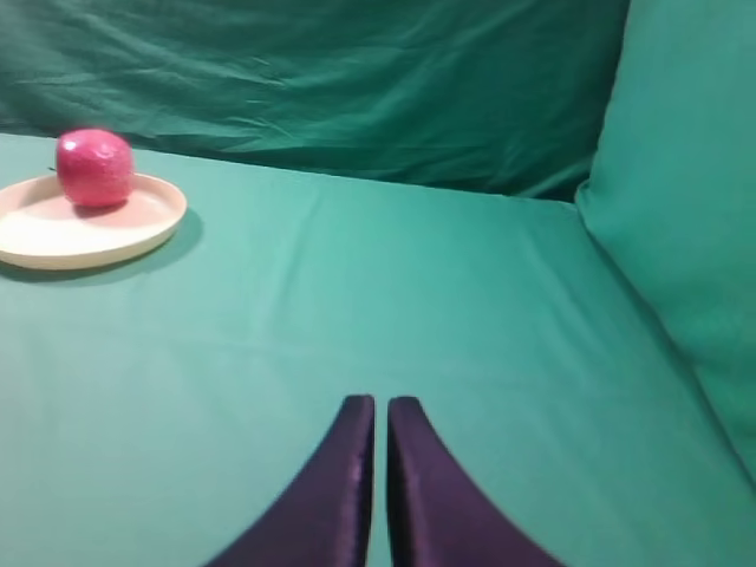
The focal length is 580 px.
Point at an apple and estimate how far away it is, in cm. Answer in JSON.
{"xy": [96, 160], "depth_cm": 54.5}
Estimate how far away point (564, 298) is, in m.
0.52
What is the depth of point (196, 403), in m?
0.38
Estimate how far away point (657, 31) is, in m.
0.55
